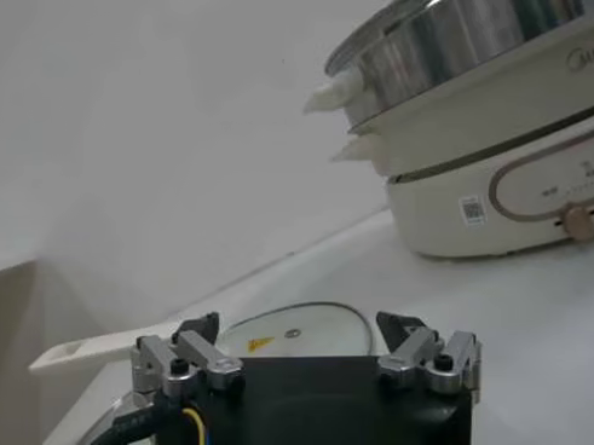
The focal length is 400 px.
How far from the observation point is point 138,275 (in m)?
0.704

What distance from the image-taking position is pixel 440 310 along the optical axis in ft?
0.997

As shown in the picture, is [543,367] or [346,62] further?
[346,62]

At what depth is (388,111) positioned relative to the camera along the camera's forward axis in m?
0.332

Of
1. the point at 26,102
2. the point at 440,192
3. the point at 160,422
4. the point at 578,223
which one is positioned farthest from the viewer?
the point at 26,102

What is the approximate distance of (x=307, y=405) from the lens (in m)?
0.136

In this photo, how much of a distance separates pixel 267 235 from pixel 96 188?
1.022 ft

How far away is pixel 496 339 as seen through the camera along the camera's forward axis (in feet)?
0.795

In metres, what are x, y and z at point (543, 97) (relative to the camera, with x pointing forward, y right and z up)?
(0.279, 0.167, 0.085)

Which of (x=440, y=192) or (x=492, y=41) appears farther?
(x=440, y=192)

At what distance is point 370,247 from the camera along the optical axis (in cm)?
54.6

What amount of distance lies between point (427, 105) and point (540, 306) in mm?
162

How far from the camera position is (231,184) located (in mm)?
706

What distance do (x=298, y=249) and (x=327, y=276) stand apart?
0.745 feet

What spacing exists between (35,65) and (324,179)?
0.521 metres

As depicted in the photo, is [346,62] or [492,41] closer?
[492,41]

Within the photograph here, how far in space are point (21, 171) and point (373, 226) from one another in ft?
1.969

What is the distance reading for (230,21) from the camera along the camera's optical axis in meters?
0.667

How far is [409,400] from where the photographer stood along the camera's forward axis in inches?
5.46

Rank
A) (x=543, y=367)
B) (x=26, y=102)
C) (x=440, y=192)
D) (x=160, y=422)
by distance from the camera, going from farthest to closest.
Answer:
(x=26, y=102) → (x=440, y=192) → (x=543, y=367) → (x=160, y=422)

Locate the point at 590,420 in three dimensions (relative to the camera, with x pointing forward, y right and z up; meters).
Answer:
(0.167, 0.120, -0.081)

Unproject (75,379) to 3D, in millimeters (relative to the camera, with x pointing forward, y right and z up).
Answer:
(711, -412, -291)

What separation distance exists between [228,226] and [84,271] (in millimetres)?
269
